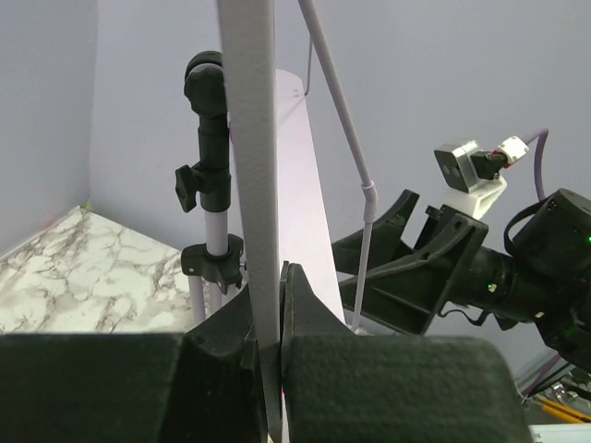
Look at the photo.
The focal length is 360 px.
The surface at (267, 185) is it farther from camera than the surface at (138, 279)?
no

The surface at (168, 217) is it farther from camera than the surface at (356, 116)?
yes

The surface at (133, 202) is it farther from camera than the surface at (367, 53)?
yes

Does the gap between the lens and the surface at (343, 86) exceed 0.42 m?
yes

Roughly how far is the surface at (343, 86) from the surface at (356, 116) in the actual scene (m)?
The Euclidean distance from the surface at (343, 86) to the surface at (356, 116) measures 0.052 m.

